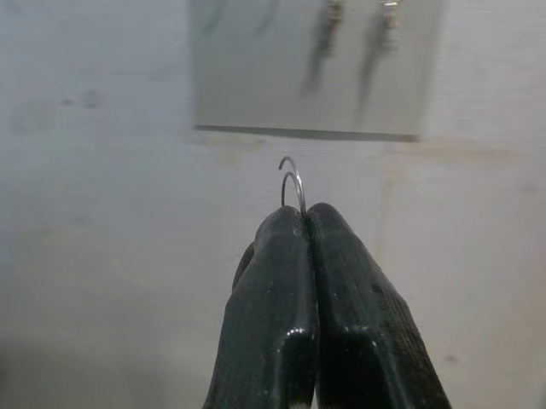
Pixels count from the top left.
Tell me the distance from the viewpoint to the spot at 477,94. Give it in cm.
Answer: Estimated at 40.5 centimeters.
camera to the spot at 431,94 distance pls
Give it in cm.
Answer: That's 40.8 centimeters.
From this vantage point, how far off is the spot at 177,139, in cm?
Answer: Approximately 47.8 centimeters.
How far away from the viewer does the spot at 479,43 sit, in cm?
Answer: Roughly 38.4 centimeters from the viewpoint.
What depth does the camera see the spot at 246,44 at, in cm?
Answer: Depth: 41.3 centimeters.
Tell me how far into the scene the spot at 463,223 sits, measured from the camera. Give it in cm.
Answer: The depth is 47.3 centimeters.
